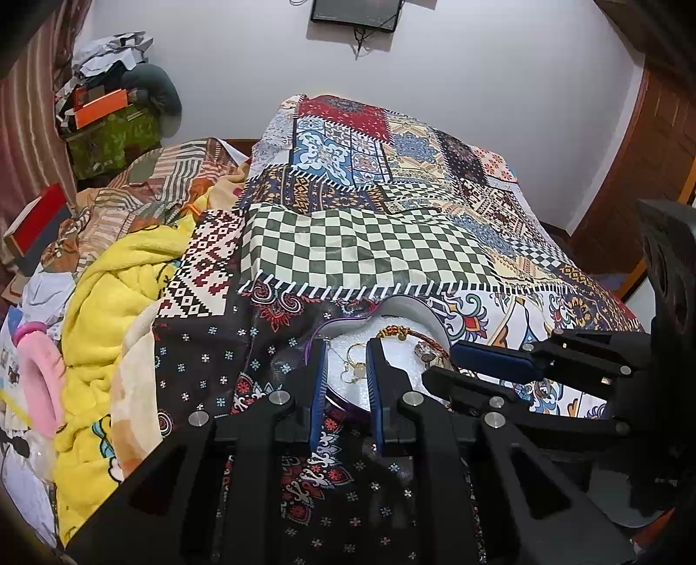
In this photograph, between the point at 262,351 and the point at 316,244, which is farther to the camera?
the point at 316,244

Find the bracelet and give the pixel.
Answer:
[400,333]

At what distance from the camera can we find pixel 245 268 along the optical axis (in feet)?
0.70

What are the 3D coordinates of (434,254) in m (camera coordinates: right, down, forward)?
(0.082, -0.025, 0.250)

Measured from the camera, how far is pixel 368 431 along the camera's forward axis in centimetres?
14.8

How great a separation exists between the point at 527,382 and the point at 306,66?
4.781ft

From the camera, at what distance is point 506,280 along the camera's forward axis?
9.98 inches

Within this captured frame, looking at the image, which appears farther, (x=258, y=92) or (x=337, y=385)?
(x=258, y=92)

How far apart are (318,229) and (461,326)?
0.531ft

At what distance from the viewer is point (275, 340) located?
0.573 feet

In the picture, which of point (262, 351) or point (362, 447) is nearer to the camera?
point (362, 447)

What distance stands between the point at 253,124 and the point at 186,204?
89.9 cm

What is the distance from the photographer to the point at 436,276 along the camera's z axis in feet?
0.76

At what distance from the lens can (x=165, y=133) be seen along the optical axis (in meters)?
1.14

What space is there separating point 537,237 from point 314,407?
2.181 feet

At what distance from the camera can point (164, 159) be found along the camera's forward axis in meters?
0.69

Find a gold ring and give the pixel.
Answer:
[357, 351]

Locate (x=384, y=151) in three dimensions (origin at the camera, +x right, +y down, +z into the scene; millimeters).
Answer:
(83, -300, 571)

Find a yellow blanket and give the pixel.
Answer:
[109,304]

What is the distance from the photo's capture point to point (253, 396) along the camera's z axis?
0.15m
